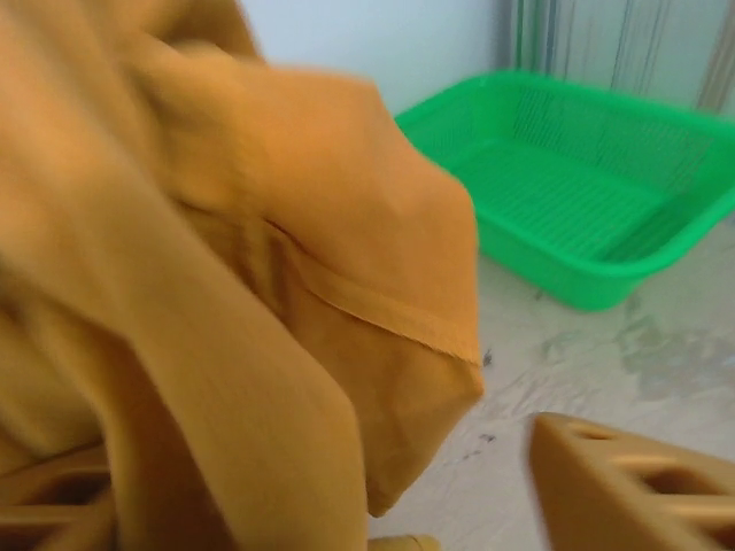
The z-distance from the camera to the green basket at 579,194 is 0.551 meters.
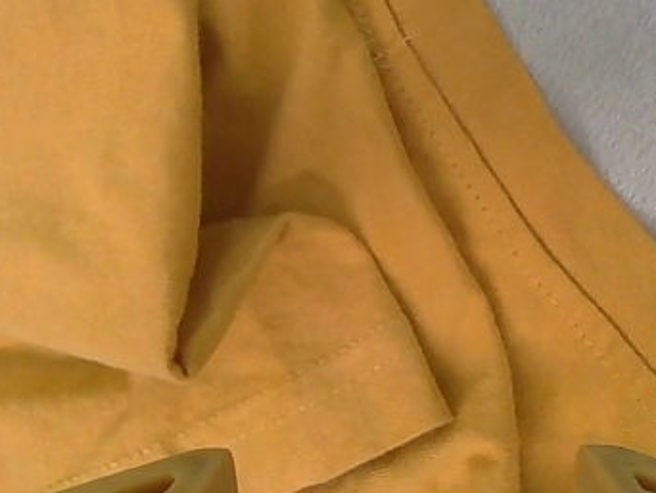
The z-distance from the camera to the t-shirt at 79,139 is 0.152 meters.
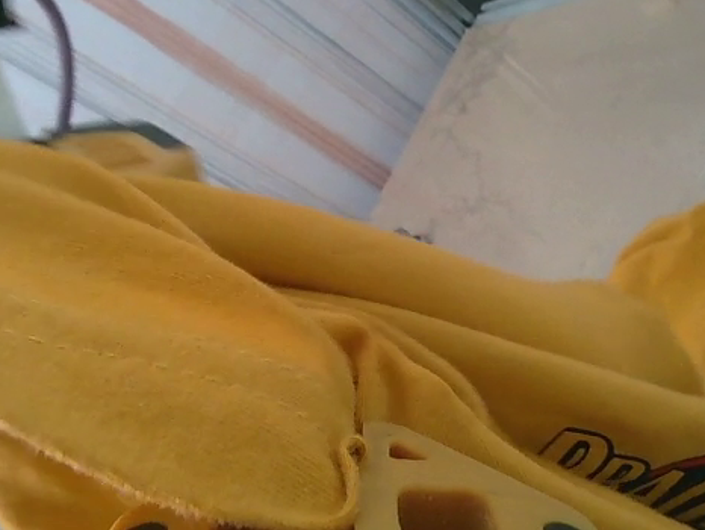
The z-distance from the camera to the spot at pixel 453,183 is 0.665 meters.
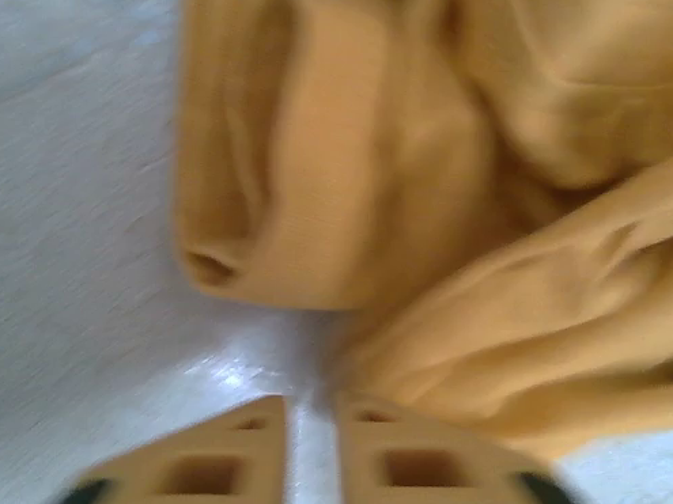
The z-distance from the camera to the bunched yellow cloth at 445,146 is 0.107 meters.
